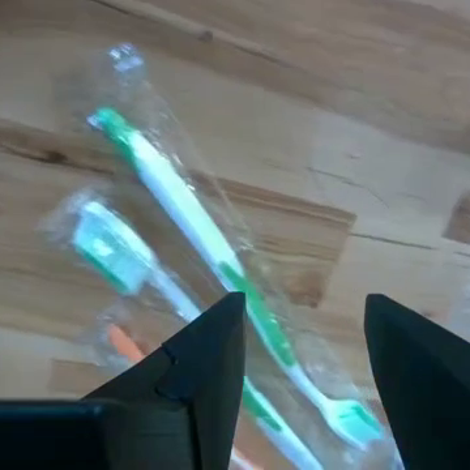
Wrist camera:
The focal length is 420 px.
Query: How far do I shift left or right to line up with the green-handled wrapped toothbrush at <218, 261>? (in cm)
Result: 2.7 centimetres to the left
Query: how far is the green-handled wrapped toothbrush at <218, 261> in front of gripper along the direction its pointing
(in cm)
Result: 4.2 centimetres
